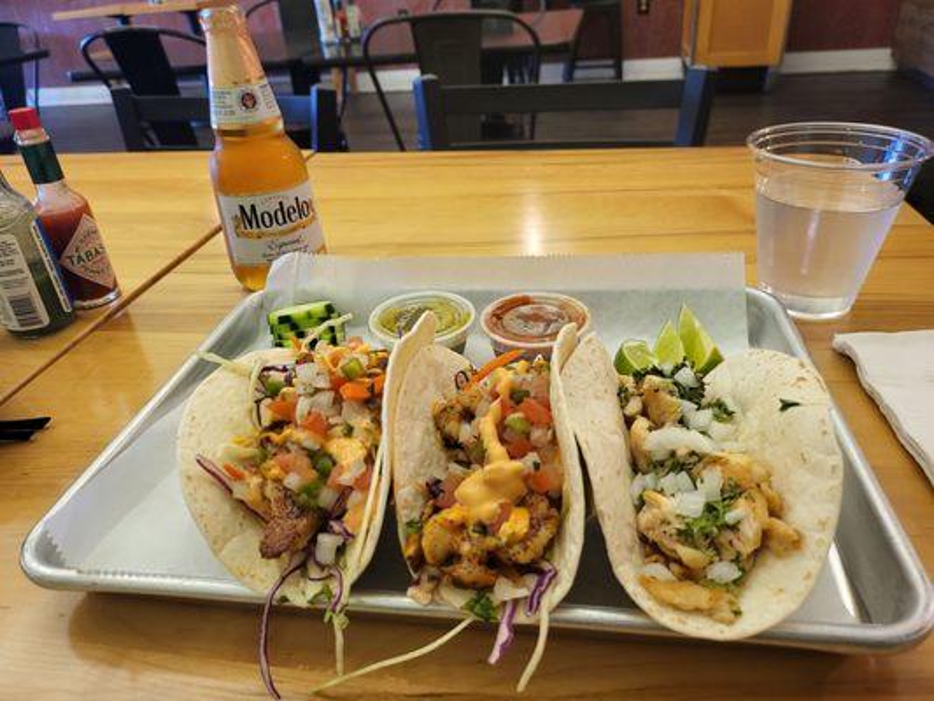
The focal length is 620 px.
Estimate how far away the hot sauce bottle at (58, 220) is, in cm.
41.6
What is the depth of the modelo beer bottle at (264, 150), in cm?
40.7
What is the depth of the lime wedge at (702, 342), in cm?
34.3
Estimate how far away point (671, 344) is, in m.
0.35
